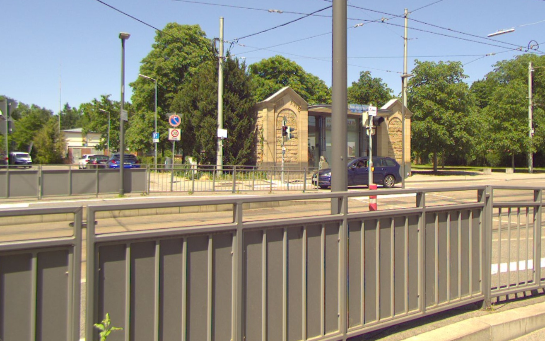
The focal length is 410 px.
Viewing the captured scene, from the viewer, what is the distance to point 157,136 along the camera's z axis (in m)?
36.8

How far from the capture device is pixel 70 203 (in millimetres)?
9549

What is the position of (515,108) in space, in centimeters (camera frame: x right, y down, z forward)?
(2371, -582, 3836)

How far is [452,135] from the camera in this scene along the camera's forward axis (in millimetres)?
32491

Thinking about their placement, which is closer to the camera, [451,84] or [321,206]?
[321,206]

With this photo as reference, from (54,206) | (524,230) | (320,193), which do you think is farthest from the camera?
(320,193)

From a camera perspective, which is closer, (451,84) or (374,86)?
(451,84)

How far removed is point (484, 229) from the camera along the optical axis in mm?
7863

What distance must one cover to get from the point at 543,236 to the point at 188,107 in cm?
2006

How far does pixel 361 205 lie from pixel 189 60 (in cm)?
2938

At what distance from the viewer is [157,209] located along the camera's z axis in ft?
34.2

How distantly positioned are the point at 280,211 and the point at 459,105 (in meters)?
27.0

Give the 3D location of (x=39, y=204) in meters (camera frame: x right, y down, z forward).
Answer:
(-5.13, 0.71, 9.34)

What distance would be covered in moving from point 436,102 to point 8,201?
2893cm

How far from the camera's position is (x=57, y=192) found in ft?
38.7

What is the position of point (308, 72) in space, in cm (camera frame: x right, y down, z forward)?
(426, -1102, 4727)

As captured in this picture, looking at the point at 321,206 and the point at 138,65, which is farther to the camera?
the point at 138,65

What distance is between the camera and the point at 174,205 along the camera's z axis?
10.6 metres

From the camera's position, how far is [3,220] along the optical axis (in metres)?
8.89

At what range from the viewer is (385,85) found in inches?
1576

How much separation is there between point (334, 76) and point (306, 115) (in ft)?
91.2

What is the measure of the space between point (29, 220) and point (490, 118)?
4092cm

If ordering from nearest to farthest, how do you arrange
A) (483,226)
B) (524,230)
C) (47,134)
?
1. (524,230)
2. (483,226)
3. (47,134)
